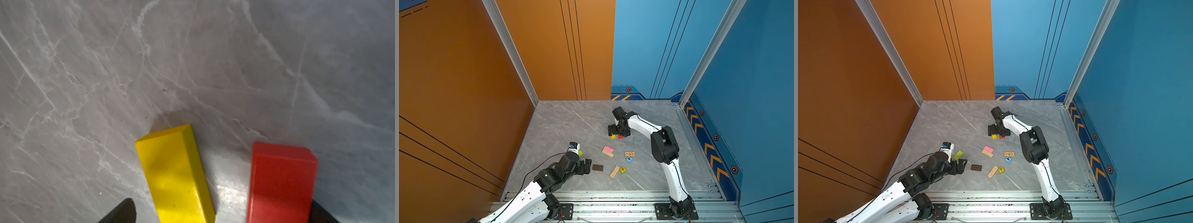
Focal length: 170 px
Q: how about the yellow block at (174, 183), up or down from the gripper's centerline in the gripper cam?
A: Up.
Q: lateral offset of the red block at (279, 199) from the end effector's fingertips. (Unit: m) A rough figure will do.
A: Just about 0.03 meters to the right.
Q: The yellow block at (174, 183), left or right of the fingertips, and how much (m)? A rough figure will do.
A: Something like 0.02 meters to the left.
